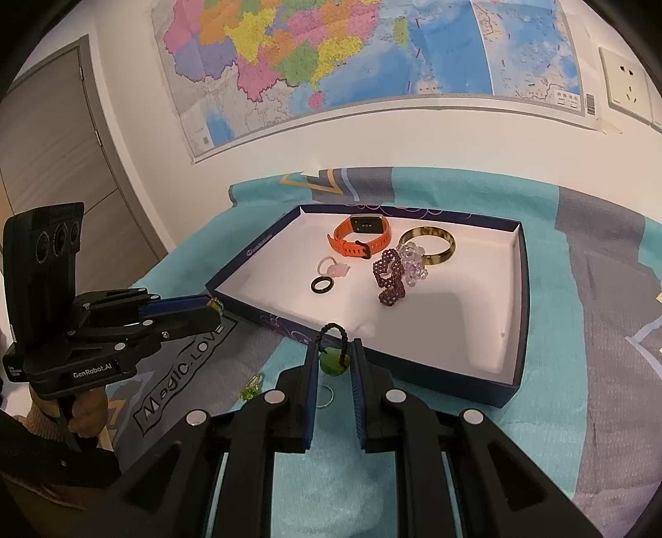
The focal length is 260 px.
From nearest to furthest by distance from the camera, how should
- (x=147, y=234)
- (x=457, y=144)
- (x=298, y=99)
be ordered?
(x=457, y=144) → (x=298, y=99) → (x=147, y=234)

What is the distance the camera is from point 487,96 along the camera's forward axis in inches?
8.24

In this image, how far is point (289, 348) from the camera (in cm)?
20.9

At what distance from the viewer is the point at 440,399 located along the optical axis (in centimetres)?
14.2

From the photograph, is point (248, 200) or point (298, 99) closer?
point (298, 99)

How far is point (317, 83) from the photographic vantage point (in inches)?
12.46

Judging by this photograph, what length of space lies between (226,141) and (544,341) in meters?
0.693

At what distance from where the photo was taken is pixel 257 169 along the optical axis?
1.732ft

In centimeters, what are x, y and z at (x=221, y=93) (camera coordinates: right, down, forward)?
(-25.2, -43.8, 41.3)

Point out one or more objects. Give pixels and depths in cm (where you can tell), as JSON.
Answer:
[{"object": "orange watch", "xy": [358, 236]}, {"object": "box tray", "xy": [522, 289], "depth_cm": 15.8}, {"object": "green beaded charm", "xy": [334, 361], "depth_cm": 12.4}]

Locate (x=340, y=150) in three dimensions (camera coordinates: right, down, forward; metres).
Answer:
(0.015, -0.234, 0.394)

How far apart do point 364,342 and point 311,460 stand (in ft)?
0.319

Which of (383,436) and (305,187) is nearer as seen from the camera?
(383,436)

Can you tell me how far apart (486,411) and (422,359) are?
0.200 feet

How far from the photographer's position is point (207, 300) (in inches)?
6.66

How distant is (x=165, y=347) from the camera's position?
9.72 inches

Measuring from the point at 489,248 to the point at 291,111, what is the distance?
0.398 m

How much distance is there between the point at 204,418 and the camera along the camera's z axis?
0.065 metres
